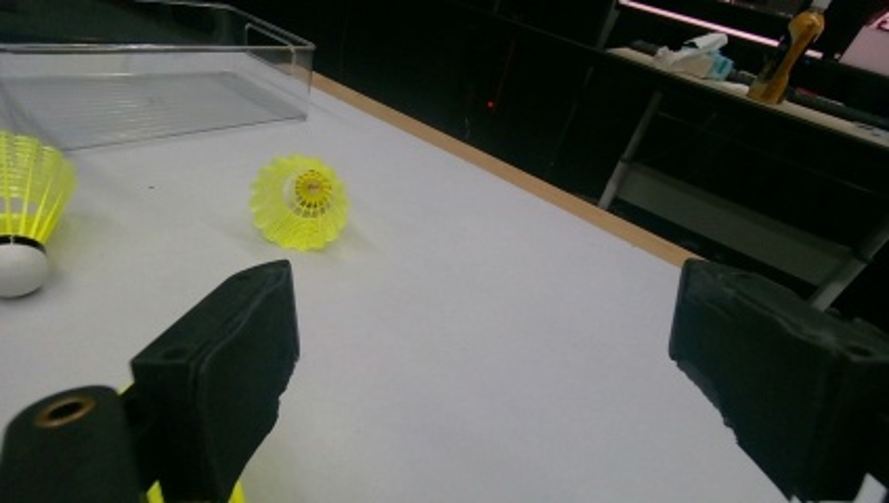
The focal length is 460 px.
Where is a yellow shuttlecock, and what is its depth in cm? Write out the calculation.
Location: (298, 200)
Endpoints: (250, 202), (347, 202)
Size in the image = 347 - 250 = 97 px
True size ≈ 6.2 cm
Distance = focal length · true size / size in the image = 460 · 6.2 / 97 = 29.4 cm
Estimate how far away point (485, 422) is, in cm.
23.3
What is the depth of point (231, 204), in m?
0.336
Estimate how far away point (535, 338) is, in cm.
29.6
